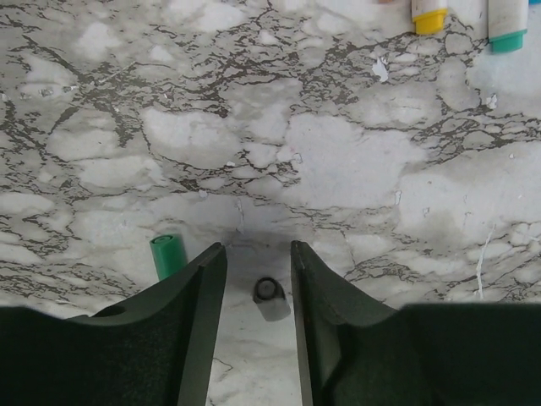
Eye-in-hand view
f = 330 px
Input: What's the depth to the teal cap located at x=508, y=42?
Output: 13.5 centimeters.
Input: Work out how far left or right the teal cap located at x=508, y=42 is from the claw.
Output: Right by 10.4 centimeters.
